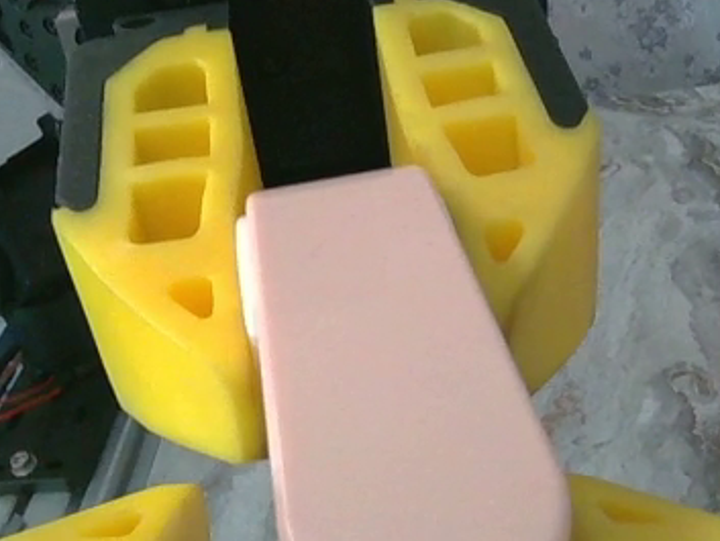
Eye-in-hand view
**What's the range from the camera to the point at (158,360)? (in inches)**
3.9 in.

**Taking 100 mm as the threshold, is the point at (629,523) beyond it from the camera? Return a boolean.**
False

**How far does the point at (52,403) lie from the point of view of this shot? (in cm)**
45.8 cm.

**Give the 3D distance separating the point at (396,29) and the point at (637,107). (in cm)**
55.0 cm.

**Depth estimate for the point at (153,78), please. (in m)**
0.119 m.

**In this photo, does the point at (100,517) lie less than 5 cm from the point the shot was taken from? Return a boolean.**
False

